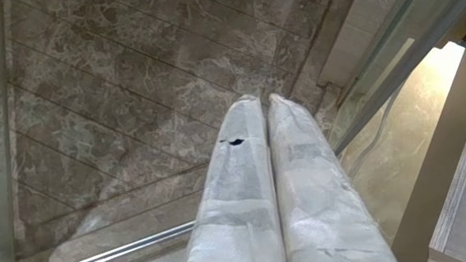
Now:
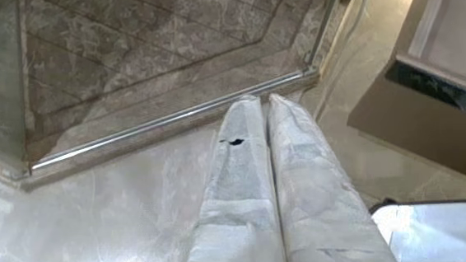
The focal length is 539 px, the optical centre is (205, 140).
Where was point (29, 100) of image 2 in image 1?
[19, 209]
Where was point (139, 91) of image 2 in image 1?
[136, 199]
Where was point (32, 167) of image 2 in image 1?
out of view
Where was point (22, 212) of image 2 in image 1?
out of view
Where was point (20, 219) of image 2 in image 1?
out of view
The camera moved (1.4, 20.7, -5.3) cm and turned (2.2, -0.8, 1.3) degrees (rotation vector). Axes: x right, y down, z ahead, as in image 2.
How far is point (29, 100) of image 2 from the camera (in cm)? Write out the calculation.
Same point in image 1: (19, 209)
Lens distortion: small
Without the rotation = (19, 209) rotated by (-2.2, 0.8, -1.3) degrees = (28, 234)
Parallax in y = 234 - 100 = 134 px
Pixels from centre = 234 - 140 = 94 px
Depth = (focal length * move down - pixels from centre * move ahead) / parallax = (539 * 20.7 - 94 * (-5.3)) / 134 = (11157.3 - (-498.2)) / 134 = 11655.5 / 134 = 87.0 cm
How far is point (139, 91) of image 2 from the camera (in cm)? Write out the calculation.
Same point in image 1: (136, 199)
Lens distortion: small
Without the rotation = (136, 199) rotated by (-2.2, 0.8, -1.3) degrees = (145, 221)
Parallax in y = 221 - 91 = 130 px
Pixels from centre = 221 - 140 = 81 px
Depth = (focal length * move down - pixels from centre * move ahead) / parallax = (539 * 20.7 - 81 * (-5.3)) / 130 = (11157.3 - (-429.3)) / 130 = 11586.6 / 130 = 89.1 cm
